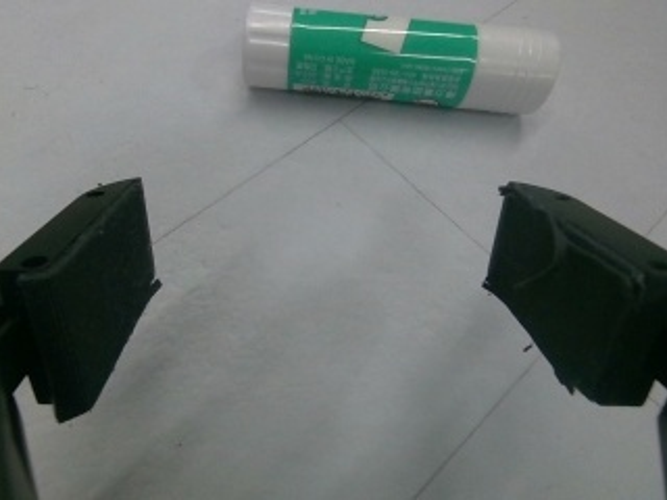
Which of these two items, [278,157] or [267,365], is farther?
[278,157]

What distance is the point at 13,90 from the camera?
0.463ft

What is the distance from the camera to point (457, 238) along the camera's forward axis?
0.451ft

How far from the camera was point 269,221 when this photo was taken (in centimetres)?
13.2

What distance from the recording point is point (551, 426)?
11.8 cm

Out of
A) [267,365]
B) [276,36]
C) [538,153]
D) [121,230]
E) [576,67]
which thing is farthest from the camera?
[576,67]

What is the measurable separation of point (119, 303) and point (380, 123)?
4.09 inches

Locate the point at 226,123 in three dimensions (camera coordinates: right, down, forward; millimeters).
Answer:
(-35, -41, 146)

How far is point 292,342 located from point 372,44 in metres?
0.090

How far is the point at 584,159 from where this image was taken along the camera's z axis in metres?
0.156

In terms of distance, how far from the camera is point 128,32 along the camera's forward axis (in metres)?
0.158

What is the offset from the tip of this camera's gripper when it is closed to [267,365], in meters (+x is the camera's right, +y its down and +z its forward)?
(-0.012, 0.034, 0.007)

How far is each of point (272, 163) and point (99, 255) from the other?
0.074 metres

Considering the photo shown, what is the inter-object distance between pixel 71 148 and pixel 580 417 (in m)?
0.163

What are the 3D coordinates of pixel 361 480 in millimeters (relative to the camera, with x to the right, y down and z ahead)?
(6, 54, 106)

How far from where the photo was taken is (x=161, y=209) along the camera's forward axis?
0.129 m

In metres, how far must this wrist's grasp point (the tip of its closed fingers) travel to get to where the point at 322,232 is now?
0.025

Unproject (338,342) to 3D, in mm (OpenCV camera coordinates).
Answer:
(1, 24, 119)

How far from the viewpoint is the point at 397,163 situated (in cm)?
14.7

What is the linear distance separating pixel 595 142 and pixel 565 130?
10 mm

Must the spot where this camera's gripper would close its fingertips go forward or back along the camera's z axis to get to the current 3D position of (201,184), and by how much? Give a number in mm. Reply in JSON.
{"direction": "forward", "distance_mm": 27}

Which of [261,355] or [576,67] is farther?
[576,67]

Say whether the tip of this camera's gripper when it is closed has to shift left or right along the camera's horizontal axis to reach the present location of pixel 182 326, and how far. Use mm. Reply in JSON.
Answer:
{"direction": "left", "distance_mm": 34}

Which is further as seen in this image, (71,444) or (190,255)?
(190,255)

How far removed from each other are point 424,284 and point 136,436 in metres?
0.084

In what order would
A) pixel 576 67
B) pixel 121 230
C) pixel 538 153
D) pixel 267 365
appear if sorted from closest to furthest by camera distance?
pixel 121 230 → pixel 267 365 → pixel 538 153 → pixel 576 67

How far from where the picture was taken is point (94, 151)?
0.135 m
